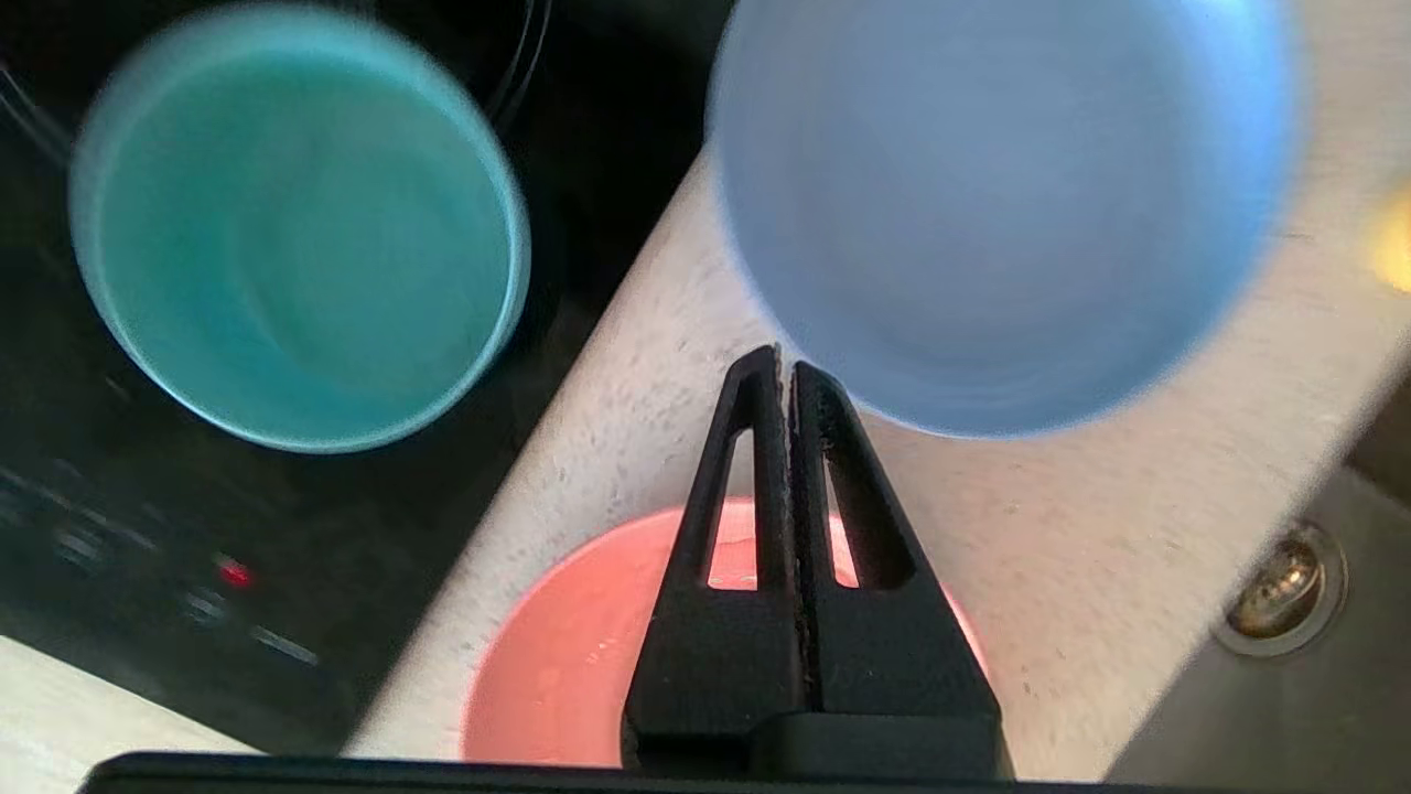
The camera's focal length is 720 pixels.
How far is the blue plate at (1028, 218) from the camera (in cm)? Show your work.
True size ≈ 20.4 cm
Edges: (726, 218), (1274, 218)
Size in pixels = 1274 - 726 = 548 px
Distance = focal length * true size / size in pixels = 720 * 20.4 / 548 = 26.8 cm
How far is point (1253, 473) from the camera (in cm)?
30.8
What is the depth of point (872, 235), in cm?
27.5
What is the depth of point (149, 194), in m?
0.20
